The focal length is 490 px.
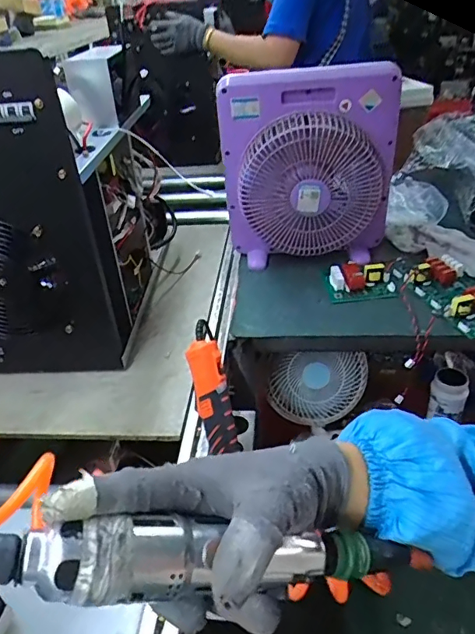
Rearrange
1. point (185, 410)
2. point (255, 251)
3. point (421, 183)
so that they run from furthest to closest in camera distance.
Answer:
point (421, 183) > point (255, 251) > point (185, 410)

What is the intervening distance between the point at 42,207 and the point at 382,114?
0.547 metres

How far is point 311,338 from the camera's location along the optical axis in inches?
31.61

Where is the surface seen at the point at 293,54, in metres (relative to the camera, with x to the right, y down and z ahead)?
(0.136, -0.642, 1.195)

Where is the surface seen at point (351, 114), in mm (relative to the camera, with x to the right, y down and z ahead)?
(185, -330, 793)

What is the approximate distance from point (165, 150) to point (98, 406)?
105.4 cm

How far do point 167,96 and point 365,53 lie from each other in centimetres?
56.6

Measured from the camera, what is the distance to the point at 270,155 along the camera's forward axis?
81.7 centimetres

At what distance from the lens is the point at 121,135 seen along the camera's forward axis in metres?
0.803

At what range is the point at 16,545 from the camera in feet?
0.733

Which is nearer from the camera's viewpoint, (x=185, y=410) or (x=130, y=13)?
(x=185, y=410)

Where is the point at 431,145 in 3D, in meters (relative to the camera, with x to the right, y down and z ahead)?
(0.439, -0.388, 1.101)

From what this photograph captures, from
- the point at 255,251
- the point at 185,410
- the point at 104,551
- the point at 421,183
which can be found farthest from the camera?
the point at 421,183

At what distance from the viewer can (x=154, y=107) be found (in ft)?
4.915

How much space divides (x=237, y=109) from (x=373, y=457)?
668mm

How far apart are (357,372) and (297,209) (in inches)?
13.43

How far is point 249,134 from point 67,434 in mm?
560

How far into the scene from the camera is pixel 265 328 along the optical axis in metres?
0.811

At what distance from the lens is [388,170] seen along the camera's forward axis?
33.53 inches

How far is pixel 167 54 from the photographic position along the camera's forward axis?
1314 millimetres

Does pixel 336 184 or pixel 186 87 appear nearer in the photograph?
pixel 336 184

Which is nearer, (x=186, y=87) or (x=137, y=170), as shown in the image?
(x=137, y=170)

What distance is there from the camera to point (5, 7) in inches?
57.06
